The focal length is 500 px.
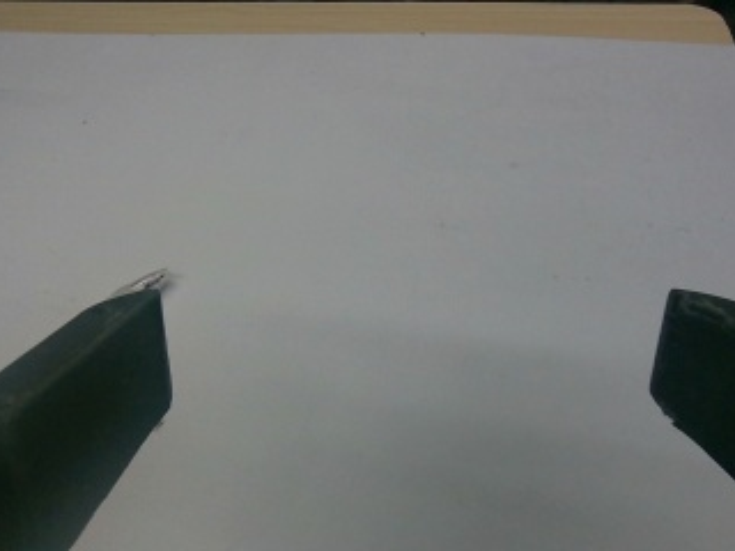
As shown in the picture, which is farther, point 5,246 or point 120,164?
point 120,164

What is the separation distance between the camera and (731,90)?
25.7cm

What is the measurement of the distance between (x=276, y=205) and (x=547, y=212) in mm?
123

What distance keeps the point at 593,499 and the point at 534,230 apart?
108mm

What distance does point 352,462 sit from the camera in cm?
16.1

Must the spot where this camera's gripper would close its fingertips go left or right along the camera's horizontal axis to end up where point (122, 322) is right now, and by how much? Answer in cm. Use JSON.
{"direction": "left", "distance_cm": 4.4}

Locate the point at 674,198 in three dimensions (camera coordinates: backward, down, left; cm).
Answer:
(-21.6, -3.3, -13.3)

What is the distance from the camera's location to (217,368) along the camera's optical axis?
7.36 inches

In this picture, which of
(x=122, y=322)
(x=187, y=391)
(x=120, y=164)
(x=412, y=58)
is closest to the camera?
(x=122, y=322)

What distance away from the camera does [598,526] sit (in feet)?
0.469

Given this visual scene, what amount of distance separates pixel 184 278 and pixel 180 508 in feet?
0.312

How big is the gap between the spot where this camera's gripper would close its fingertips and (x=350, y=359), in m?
0.077

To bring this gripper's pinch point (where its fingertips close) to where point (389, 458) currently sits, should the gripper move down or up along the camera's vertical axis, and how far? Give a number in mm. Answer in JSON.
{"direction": "down", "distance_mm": 52}

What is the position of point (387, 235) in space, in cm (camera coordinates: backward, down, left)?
(-21.9, -1.8, -0.8)

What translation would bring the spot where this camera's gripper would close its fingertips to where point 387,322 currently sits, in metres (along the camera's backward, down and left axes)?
(-0.079, 0.012, 0.000)

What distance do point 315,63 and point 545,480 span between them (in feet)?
0.884

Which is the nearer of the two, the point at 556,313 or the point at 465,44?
the point at 556,313

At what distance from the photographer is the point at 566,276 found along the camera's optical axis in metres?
0.197

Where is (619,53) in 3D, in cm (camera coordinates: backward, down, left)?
(-28.7, -12.8, -14.5)

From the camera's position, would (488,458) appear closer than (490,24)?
Yes

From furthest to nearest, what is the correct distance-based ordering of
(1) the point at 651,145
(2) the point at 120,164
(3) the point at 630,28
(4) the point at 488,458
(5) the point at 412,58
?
(3) the point at 630,28
(5) the point at 412,58
(2) the point at 120,164
(1) the point at 651,145
(4) the point at 488,458

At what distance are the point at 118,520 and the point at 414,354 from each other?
0.364 feet

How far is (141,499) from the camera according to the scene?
160 millimetres

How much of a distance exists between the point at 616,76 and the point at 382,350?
209 mm

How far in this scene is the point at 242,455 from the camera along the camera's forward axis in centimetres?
16.6

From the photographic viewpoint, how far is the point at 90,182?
0.862 feet

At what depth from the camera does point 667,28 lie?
33.0 centimetres
